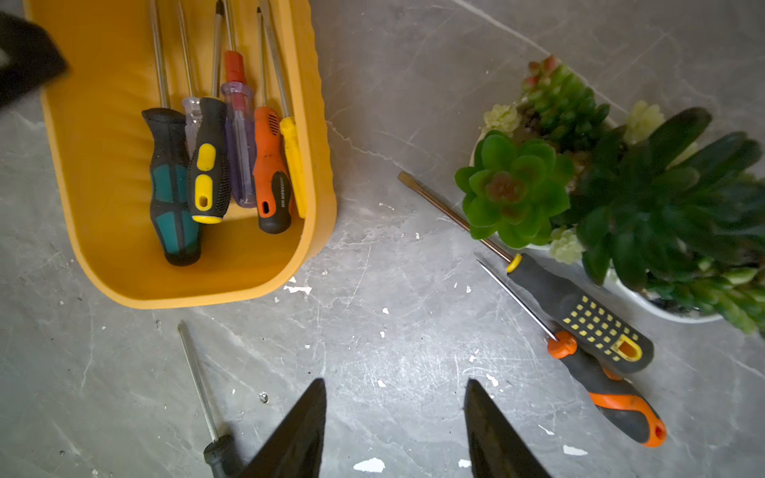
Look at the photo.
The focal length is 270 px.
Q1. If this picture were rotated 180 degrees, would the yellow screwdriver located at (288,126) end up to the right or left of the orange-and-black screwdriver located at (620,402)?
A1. right

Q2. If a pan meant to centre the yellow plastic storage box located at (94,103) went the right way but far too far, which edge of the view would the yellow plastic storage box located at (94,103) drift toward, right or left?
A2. right

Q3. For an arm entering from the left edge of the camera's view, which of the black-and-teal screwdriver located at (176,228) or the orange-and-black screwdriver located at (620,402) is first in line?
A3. the black-and-teal screwdriver

